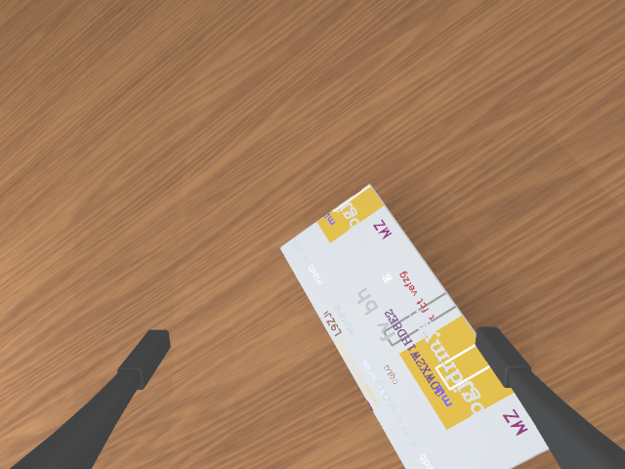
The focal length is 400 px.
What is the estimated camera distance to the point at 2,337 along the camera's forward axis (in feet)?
1.342

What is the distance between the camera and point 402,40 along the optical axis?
317mm

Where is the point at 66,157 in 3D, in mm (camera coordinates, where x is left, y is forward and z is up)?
(262, 425, 82)

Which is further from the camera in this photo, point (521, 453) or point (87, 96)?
point (87, 96)

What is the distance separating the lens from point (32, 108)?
45.9 cm

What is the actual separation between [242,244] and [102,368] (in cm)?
17.5

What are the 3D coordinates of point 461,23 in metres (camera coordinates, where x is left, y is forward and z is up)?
(-0.113, 0.303, 0.160)

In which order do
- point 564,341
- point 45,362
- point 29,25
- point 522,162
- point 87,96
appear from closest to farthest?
point 564,341 < point 522,162 < point 45,362 < point 87,96 < point 29,25

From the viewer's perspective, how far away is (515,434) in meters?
0.199

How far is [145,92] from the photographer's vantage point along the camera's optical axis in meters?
0.402

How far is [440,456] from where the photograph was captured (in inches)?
8.20

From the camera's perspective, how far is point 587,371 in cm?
23.8

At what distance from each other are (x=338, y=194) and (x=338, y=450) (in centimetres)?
18.5

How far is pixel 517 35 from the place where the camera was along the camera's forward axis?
0.287m

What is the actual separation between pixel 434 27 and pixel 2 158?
0.485 meters

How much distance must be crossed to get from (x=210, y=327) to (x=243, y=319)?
0.032m

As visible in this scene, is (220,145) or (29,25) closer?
(220,145)
